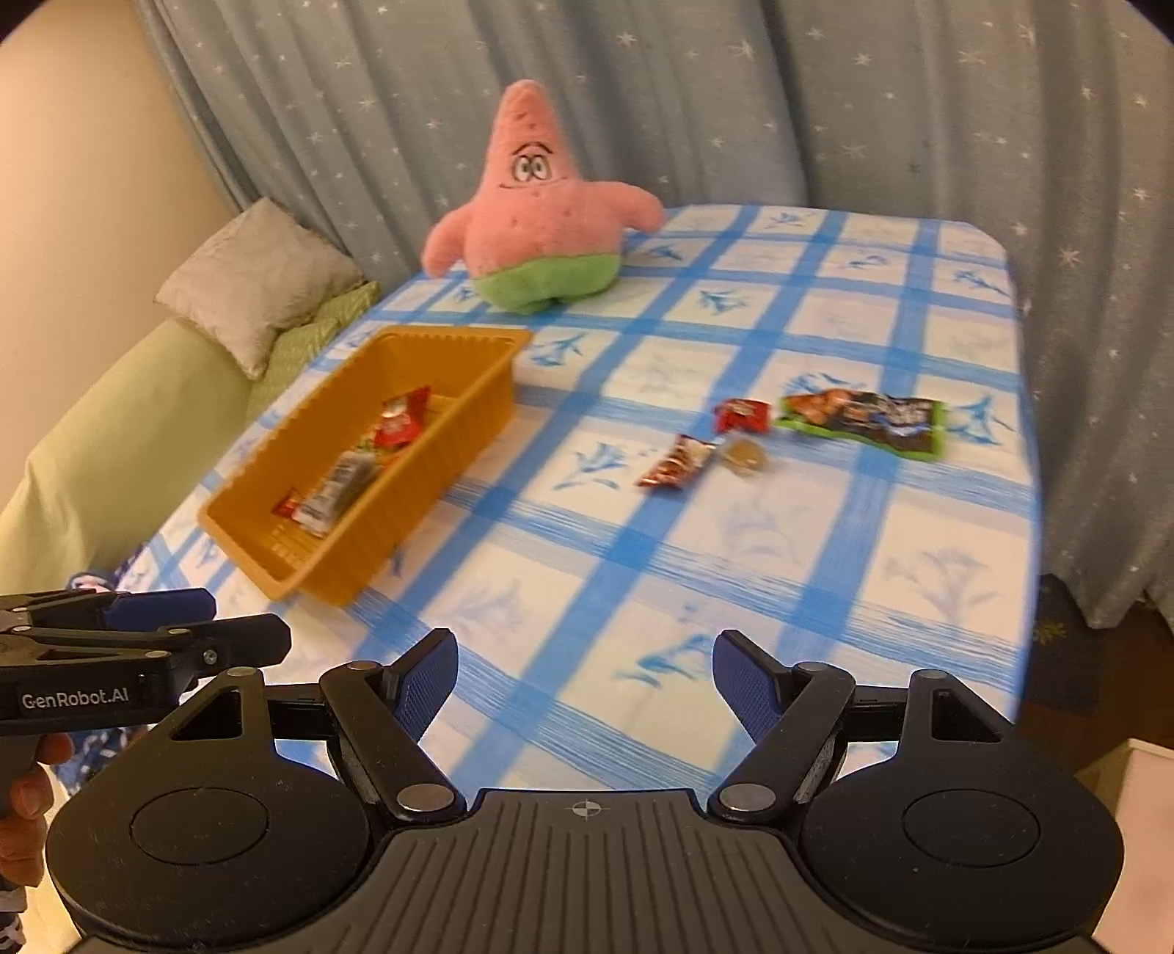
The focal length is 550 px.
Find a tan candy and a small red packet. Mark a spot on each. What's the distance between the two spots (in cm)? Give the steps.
Tan candy: pixel (745, 456), depth ~ 32.7 cm
Small red packet: pixel (742, 414), depth ~ 34.3 cm
Gap in the image plane ~ 2.9 cm
Depth gap = 34.3 - 32.7 = 1.6 cm
Total distance = sqrt(gap in the image plane**2 + depth gap**2) = sqrt(2.9**2 + 1.6**2) = 3.3 cm
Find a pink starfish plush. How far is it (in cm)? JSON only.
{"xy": [547, 219], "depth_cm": 45.9}
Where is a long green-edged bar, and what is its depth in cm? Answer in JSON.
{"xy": [863, 418], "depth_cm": 30.2}
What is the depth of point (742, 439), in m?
0.338
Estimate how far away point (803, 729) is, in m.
0.071
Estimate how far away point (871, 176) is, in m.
0.554
